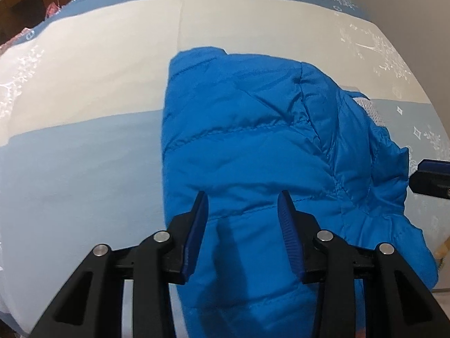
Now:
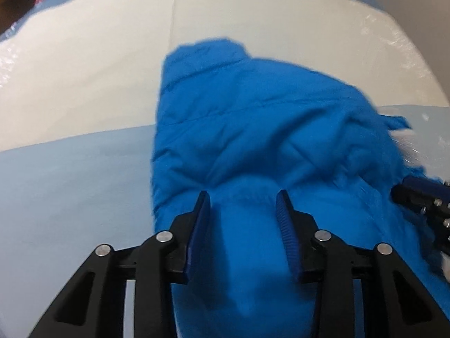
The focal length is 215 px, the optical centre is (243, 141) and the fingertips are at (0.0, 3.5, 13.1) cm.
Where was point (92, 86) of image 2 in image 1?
[113, 81]
